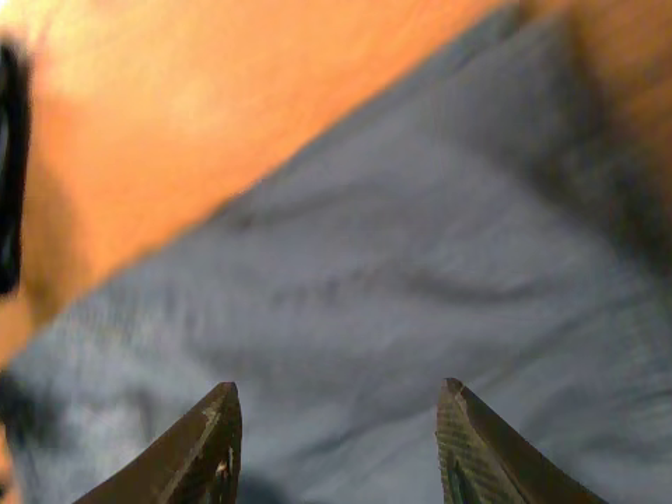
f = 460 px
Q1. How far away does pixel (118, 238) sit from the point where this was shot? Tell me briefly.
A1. Pixel (118, 238) lies at roughly 15 inches from the camera.

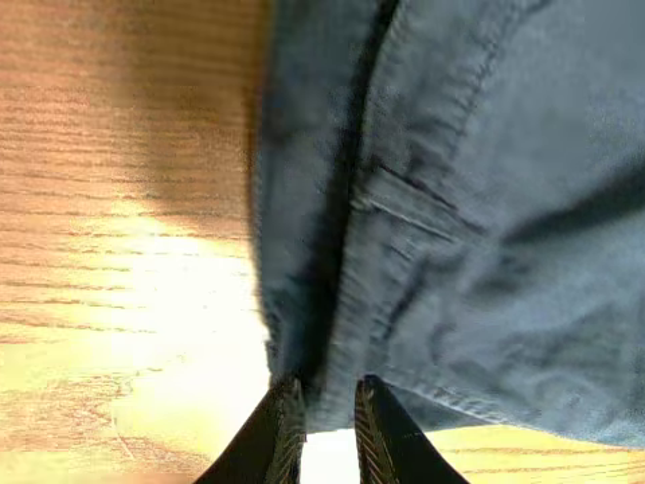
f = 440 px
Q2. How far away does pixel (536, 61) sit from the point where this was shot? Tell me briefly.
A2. Pixel (536, 61) lies at roughly 7 inches from the camera.

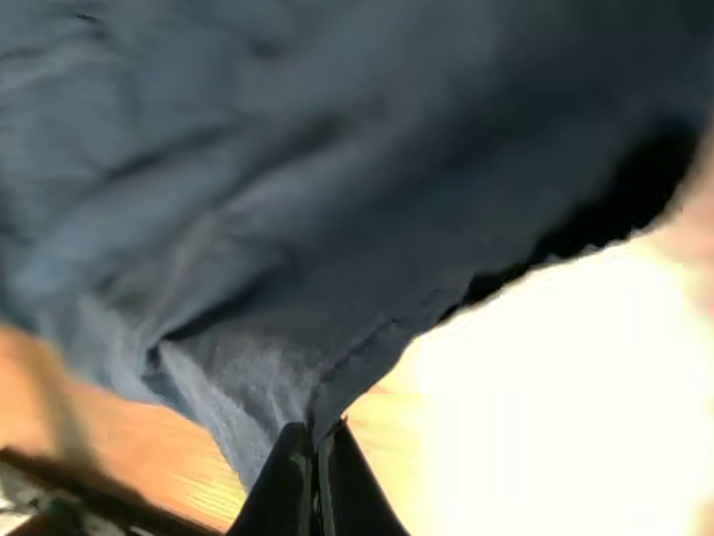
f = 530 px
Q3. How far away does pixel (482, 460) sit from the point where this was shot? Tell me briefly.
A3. Pixel (482, 460) lies at roughly 10 inches from the camera.

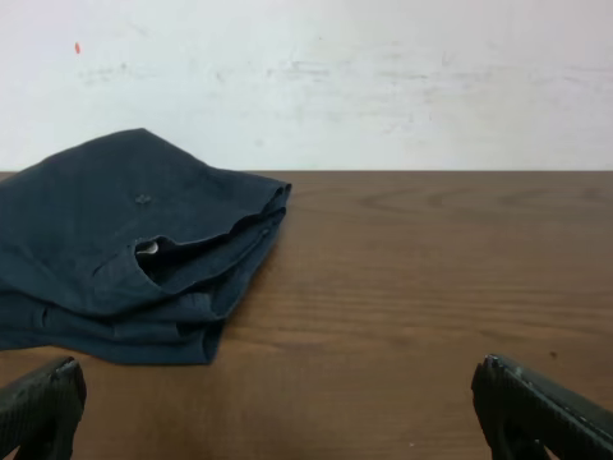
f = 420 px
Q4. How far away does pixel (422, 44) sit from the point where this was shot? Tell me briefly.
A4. Pixel (422, 44) lies at roughly 22 inches from the camera.

